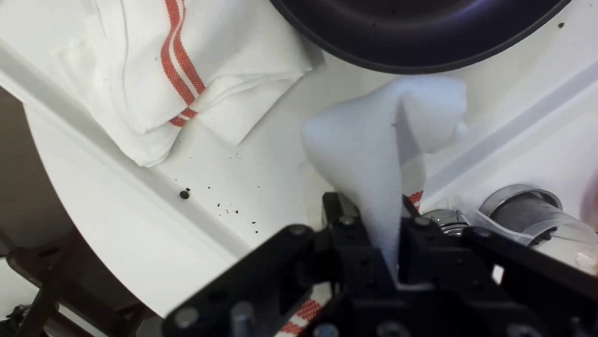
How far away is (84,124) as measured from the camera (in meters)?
0.341

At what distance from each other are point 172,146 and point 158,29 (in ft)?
0.383

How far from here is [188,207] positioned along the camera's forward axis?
0.392 metres

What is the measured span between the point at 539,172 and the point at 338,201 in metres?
0.382

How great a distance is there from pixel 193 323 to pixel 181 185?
1.071ft

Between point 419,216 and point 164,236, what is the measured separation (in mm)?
362

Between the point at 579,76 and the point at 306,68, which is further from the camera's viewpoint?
the point at 579,76

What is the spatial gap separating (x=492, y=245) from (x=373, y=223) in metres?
0.041

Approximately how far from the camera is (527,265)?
0.106 m

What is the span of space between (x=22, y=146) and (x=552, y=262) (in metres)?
1.400

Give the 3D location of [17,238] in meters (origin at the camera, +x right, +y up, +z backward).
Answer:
(-1.024, -0.254, -1.245)

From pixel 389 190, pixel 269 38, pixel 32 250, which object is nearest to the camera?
pixel 389 190

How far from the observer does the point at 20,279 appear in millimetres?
762

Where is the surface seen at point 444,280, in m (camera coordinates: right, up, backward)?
(0.041, -0.032, -0.097)

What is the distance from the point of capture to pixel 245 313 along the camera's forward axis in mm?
85

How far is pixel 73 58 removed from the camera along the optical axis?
12.15 inches

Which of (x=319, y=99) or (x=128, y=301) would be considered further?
(x=128, y=301)

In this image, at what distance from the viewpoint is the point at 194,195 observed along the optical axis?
1.294ft

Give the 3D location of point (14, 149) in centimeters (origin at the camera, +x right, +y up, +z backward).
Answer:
(-92.2, 6.3, -110.9)

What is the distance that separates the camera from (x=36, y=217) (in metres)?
1.214

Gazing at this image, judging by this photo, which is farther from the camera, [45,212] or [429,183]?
[45,212]

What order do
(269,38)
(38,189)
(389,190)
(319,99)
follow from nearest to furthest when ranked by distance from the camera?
(389,190) < (269,38) < (319,99) < (38,189)

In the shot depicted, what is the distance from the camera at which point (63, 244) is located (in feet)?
2.764
